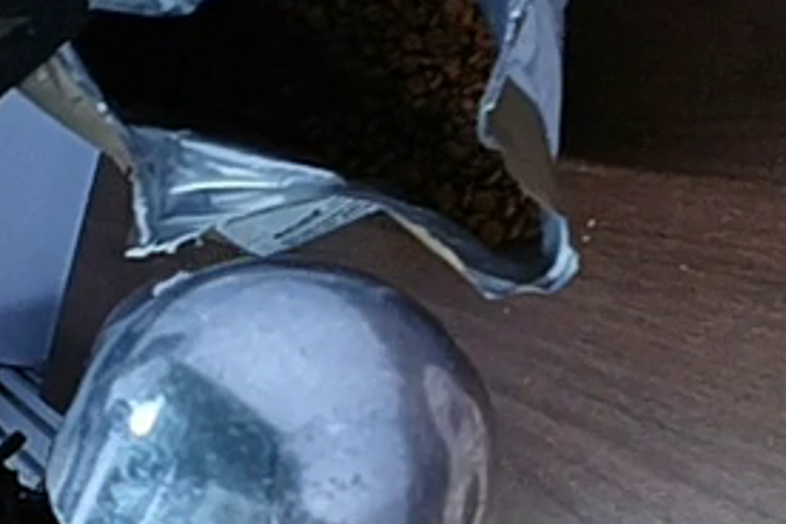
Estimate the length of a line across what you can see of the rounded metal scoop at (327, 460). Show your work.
Real size ~ 4.9 cm
Endpoints: (75, 407), (490, 495)
Size in the image = sqrt((490 - 75)**2 + (495 - 407)**2) = 424 px
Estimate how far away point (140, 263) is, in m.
0.584
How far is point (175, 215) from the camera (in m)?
0.278
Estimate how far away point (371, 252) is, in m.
0.437
